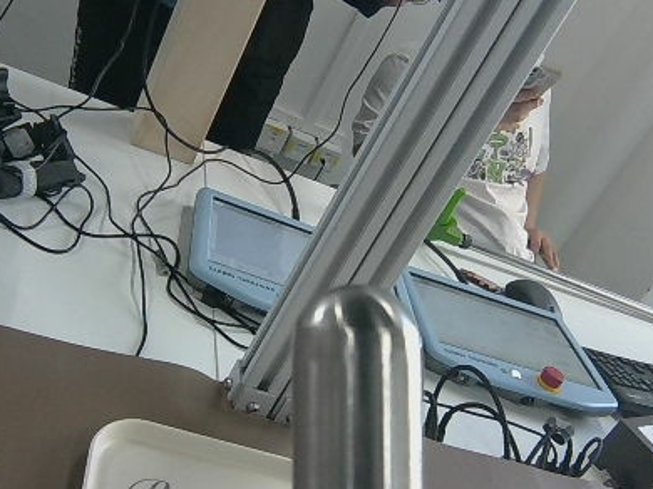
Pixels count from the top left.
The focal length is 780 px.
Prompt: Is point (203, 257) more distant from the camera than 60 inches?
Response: No.

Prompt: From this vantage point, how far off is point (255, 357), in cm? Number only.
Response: 56

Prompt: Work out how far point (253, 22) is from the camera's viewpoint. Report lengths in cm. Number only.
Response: 102

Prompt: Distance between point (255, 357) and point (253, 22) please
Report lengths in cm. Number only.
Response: 60

